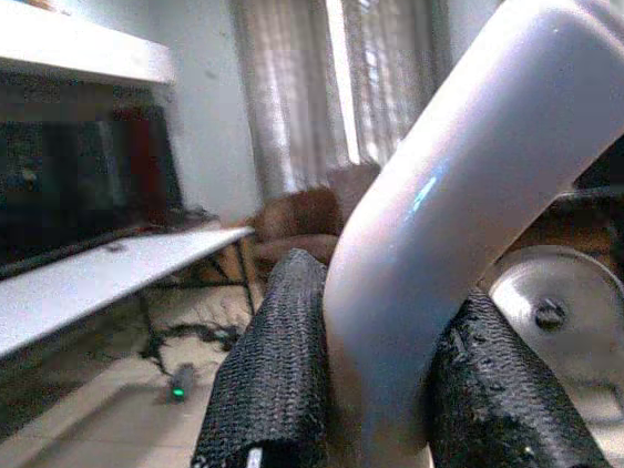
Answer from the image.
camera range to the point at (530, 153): 62 millimetres
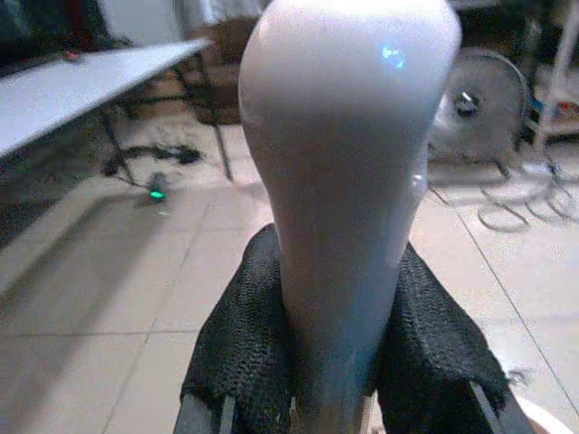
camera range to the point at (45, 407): 884 millimetres
